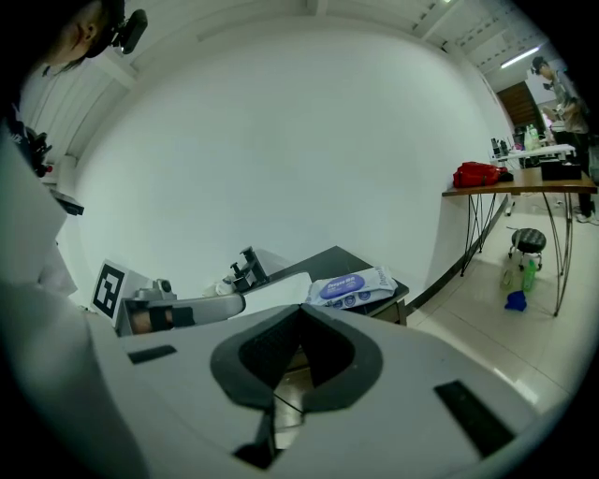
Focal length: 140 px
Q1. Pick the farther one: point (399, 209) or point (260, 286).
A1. Farther: point (399, 209)

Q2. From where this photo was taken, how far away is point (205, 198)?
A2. It's 616mm away.

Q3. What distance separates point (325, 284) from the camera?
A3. It's 361mm away.

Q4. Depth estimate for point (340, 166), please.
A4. It's 669mm away.

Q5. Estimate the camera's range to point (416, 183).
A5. Roughly 714mm.

